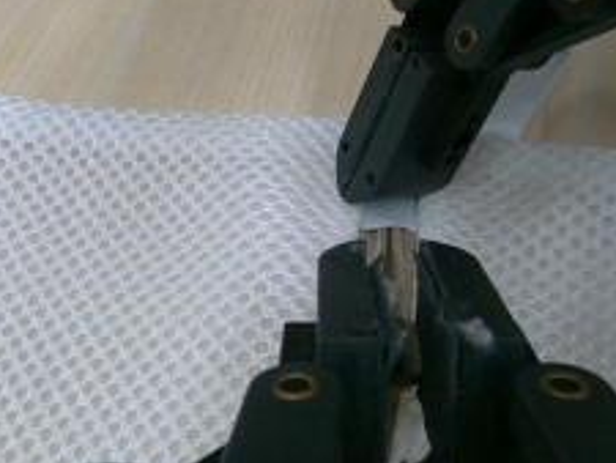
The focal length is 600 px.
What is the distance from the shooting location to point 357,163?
0.134 meters

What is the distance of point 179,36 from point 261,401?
5.65 inches

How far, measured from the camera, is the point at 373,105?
0.410 ft

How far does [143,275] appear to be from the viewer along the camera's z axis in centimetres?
14.3

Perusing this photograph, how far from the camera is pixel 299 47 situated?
0.582 feet

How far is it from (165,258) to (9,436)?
5.0 centimetres

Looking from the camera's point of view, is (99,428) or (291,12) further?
(291,12)

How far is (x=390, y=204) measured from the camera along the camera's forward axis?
143mm

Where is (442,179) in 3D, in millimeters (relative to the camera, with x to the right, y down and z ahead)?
(31, -12, 137)

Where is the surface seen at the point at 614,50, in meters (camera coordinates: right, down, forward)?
(0.089, -0.052, 0.168)

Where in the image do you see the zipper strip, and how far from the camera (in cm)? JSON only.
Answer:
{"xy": [395, 256], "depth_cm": 13.2}

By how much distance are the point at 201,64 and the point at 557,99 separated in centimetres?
10.2

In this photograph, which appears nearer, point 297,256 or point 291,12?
point 297,256

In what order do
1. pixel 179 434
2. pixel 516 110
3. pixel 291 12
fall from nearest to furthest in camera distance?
pixel 179 434 < pixel 516 110 < pixel 291 12

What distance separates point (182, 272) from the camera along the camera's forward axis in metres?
0.142

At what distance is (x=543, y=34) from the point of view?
0.325 feet

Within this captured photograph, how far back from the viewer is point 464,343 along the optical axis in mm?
69

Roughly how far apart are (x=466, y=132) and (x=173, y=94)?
0.088 m
